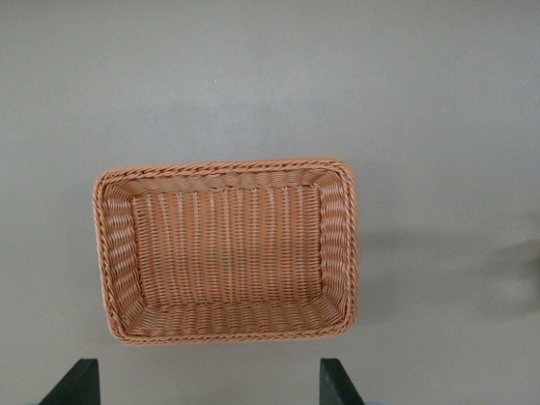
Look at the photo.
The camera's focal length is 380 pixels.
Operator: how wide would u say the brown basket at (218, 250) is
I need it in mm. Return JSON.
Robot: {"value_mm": 238}
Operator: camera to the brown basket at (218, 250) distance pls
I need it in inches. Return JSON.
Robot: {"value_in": 21.8}
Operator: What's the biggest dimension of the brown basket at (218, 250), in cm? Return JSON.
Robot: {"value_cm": 33.6}
